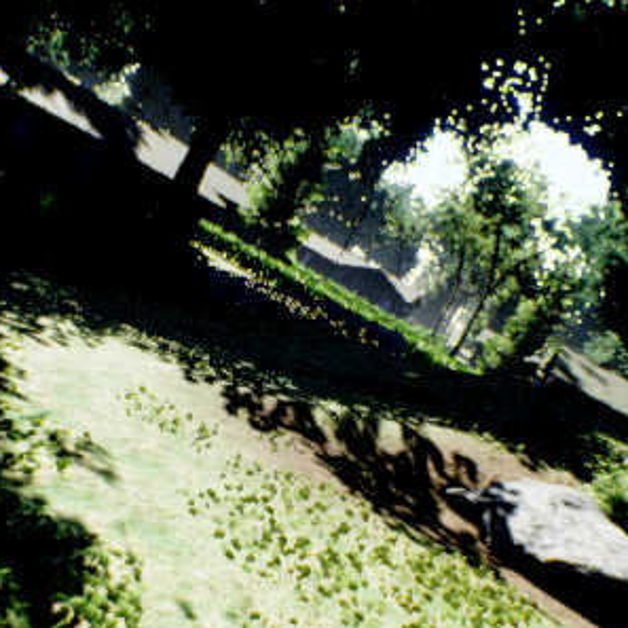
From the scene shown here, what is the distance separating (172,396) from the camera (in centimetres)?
985

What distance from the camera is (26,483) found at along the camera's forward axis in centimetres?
532

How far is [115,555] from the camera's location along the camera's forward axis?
497cm

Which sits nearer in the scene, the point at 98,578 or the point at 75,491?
the point at 98,578

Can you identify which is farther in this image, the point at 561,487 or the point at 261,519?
the point at 561,487

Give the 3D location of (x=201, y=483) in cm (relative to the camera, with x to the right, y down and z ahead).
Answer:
(-126, 191, 729)

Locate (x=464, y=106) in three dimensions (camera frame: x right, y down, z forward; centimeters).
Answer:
(690, -938, 3452)

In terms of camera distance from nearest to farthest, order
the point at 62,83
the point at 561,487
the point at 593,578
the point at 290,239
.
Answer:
1. the point at 593,578
2. the point at 561,487
3. the point at 62,83
4. the point at 290,239

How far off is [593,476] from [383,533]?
7137 mm

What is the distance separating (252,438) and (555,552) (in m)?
5.22

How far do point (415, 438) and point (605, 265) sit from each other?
3089 cm

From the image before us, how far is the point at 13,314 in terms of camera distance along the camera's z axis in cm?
1122

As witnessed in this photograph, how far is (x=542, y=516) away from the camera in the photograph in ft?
37.4

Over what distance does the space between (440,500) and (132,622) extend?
8317 millimetres

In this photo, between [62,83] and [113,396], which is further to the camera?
[62,83]

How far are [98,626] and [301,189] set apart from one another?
233ft

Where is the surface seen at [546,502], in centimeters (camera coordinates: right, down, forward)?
(406, 336, 1186)

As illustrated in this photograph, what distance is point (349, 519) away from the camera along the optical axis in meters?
8.68

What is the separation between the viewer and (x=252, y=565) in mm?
6047

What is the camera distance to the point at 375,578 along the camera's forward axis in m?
7.30

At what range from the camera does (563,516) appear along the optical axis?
38.0ft

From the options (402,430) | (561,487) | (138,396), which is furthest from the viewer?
(402,430)

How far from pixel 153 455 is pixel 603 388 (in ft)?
157
